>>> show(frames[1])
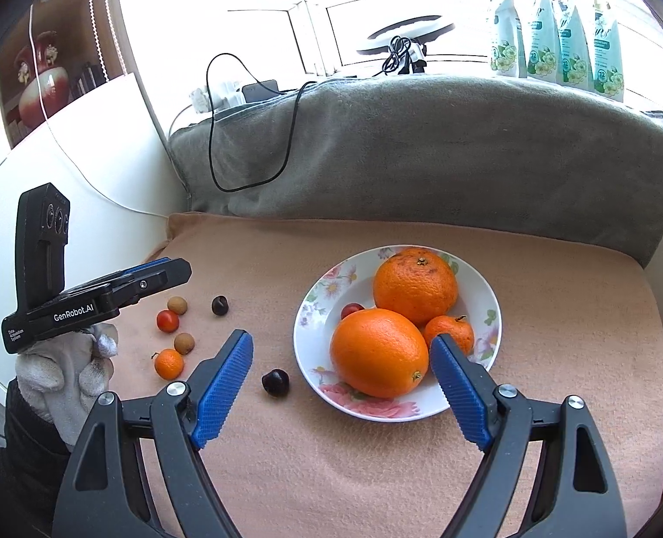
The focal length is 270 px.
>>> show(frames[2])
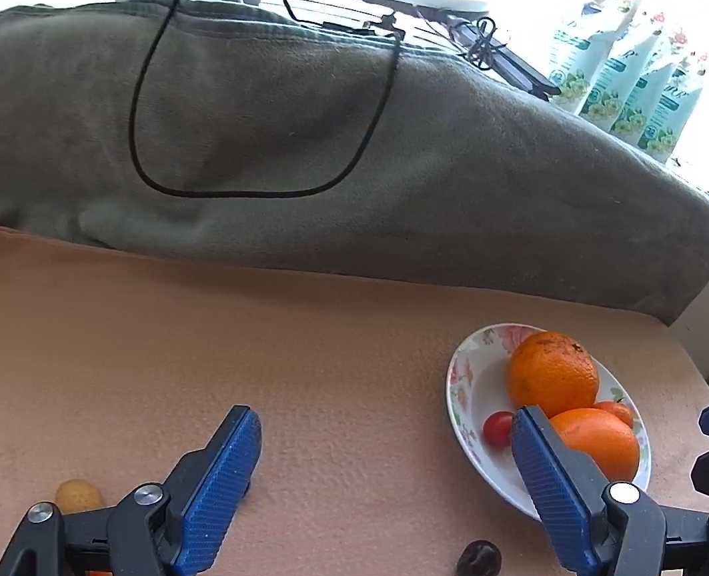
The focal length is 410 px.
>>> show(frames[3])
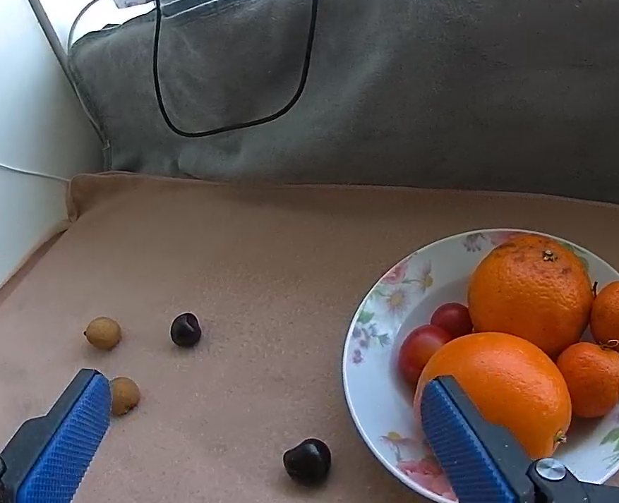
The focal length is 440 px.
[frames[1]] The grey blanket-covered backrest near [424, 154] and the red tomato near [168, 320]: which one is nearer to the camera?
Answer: It's the grey blanket-covered backrest.
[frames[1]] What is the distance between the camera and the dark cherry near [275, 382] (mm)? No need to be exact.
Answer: Around 218 mm.
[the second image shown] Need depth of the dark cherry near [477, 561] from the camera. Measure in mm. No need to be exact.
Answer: About 175 mm from the camera.
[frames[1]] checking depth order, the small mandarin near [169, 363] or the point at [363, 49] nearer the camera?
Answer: The small mandarin near [169, 363] is closest.
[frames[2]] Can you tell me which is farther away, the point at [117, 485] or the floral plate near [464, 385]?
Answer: The floral plate near [464, 385] lies farther out.
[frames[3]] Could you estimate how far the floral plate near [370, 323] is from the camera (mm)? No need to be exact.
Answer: Estimated at 251 mm.
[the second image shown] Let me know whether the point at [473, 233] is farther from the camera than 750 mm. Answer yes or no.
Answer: no
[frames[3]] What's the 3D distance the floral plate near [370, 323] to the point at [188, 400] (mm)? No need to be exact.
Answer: I'd say 131 mm.
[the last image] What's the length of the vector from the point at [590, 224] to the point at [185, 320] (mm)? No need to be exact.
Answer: The distance is about 310 mm.
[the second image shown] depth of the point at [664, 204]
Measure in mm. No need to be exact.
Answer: Somewhere near 325 mm.
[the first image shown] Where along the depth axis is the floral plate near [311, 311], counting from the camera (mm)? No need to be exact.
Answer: Somewhere near 256 mm.
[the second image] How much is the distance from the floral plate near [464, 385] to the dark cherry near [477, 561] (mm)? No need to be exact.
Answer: Roughly 121 mm.
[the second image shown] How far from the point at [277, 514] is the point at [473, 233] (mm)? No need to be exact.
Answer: Just about 246 mm.
